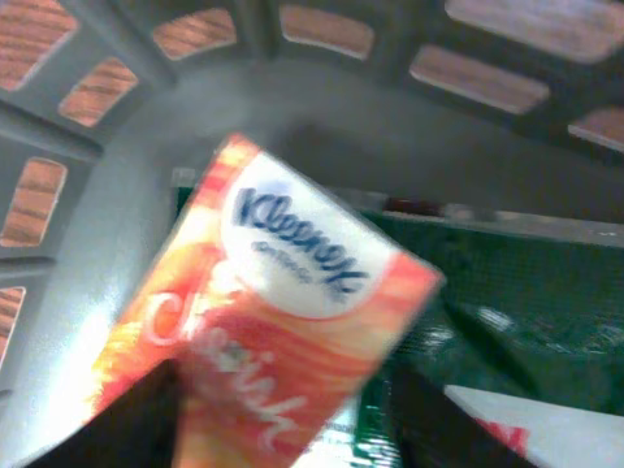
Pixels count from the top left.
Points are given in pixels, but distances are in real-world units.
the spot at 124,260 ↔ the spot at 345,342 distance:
95 millimetres
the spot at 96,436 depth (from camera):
60 millimetres
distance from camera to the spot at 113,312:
143 millimetres
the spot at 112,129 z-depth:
141 millimetres
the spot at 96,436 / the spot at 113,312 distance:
91 millimetres
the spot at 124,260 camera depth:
143 millimetres
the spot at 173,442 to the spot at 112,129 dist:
105 millimetres
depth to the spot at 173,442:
86 millimetres
